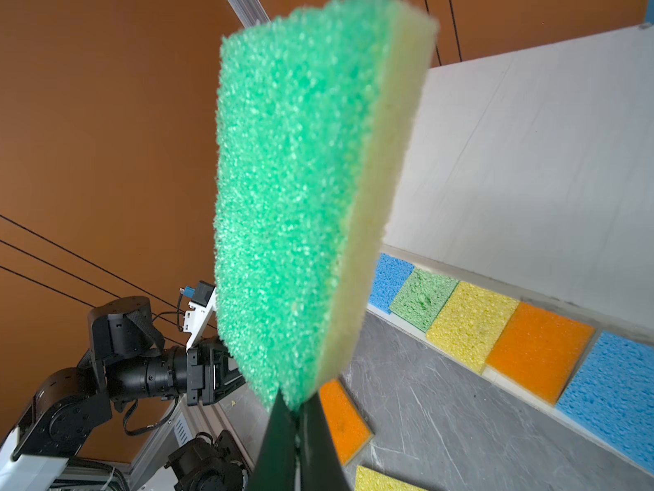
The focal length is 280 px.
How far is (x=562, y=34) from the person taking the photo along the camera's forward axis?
0.407m

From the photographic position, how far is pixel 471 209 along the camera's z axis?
0.197m

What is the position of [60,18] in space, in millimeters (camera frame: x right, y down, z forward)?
(-455, -363, 417)

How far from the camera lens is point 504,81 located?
243 mm

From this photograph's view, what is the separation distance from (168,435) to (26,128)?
27.67 inches

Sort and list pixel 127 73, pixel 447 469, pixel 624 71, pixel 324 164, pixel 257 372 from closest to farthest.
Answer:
pixel 324 164
pixel 257 372
pixel 624 71
pixel 447 469
pixel 127 73

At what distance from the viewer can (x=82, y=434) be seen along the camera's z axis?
0.295 meters

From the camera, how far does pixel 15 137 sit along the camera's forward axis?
0.412 metres

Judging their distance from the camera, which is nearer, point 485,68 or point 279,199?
point 279,199

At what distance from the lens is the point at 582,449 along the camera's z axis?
368 mm

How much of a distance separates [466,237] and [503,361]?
0.264m

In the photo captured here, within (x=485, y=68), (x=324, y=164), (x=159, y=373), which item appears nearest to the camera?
(x=324, y=164)

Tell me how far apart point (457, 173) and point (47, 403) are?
456mm

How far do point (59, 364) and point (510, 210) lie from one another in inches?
31.67

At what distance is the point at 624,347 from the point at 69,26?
89.1 centimetres

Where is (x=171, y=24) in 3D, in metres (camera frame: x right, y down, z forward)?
(-0.321, -0.425, 0.529)

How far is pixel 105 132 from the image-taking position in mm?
495

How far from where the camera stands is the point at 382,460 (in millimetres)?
447

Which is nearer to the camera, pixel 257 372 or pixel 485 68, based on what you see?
pixel 257 372

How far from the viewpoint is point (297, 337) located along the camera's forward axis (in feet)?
0.266

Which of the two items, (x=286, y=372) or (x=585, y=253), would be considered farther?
(x=585, y=253)

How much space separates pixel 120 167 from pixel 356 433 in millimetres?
644

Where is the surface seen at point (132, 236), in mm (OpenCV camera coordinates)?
(-432, -18, 571)
